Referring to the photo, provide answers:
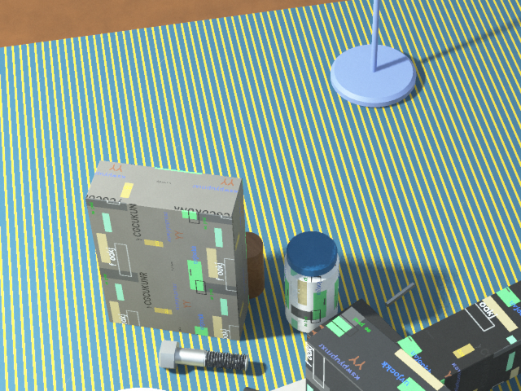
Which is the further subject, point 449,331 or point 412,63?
point 412,63

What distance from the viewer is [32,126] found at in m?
1.737

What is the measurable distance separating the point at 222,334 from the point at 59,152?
0.386 m

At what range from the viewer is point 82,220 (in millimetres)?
1621

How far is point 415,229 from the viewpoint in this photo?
1.596 m

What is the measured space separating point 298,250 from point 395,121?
0.376m

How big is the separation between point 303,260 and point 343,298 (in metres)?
0.139

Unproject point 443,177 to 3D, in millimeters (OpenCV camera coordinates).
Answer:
(241, -24, 1655)

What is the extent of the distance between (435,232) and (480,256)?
6.6 centimetres

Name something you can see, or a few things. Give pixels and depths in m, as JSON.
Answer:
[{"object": "box", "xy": [171, 248], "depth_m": 1.380}]

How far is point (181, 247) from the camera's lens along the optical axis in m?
1.374

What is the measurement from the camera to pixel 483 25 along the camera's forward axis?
73.00 inches

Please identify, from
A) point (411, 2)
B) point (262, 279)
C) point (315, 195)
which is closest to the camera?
point (262, 279)

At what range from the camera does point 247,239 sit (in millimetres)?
1490

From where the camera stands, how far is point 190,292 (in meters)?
1.433

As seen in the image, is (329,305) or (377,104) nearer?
(329,305)

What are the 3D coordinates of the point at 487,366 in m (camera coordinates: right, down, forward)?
(0.251, 0.190, 1.388)

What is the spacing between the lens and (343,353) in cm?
114.5
